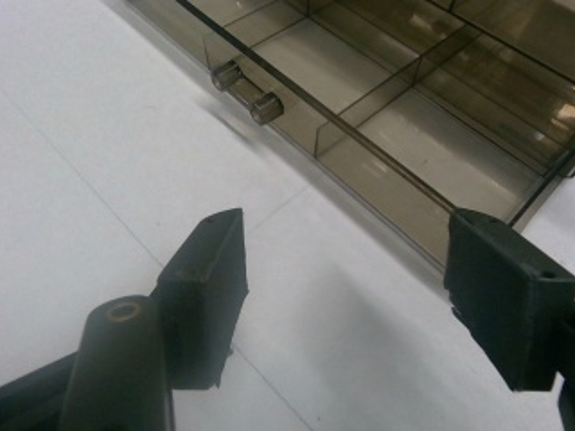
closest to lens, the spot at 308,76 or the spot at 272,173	The spot at 272,173.
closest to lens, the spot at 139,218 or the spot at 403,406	The spot at 403,406.
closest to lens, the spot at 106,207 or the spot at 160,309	The spot at 160,309.
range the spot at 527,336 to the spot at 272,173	0.112 meters.
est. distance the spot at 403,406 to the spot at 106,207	0.123 meters.
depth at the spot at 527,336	0.065 meters.
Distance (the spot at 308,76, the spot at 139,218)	0.103 meters.
